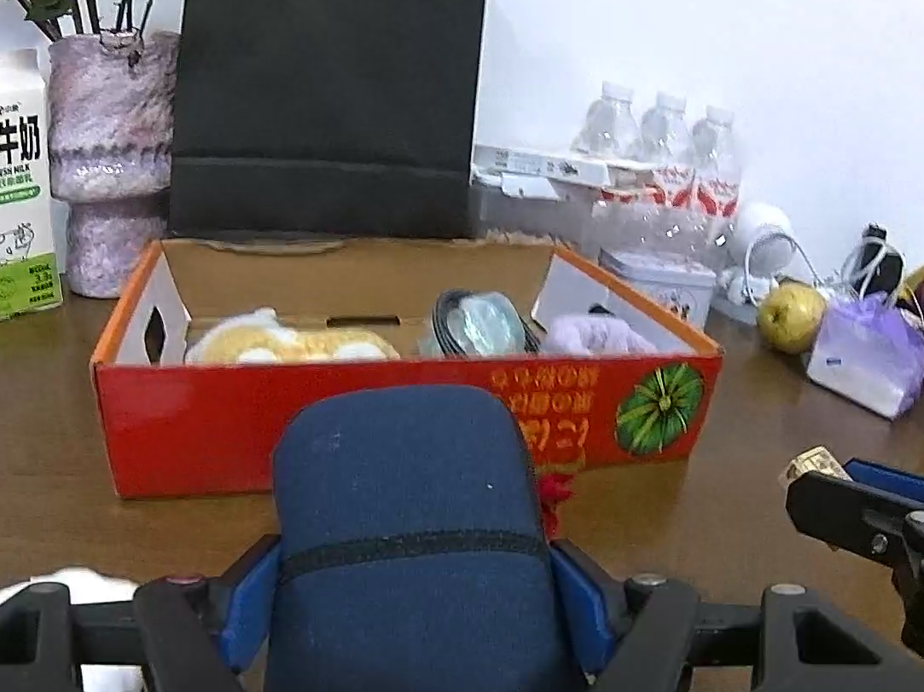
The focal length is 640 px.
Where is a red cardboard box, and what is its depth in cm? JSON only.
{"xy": [202, 429], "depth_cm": 27.3}
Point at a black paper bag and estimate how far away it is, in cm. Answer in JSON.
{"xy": [329, 89], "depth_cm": 47.4}
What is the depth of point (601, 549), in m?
0.284
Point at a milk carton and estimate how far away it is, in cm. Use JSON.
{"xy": [11, 184], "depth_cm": 43.3}
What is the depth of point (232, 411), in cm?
27.1
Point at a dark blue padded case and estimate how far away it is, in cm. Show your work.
Position in the image: (410, 507)
Edges: (278, 554), (551, 554)
Size in pixels = 551 - 278 = 273 px
Real size ≈ 6.2 cm
Depth = focal length * real size / size in pixels = 640 * 6.2 / 273 = 14.5 cm
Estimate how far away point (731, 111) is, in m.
0.573
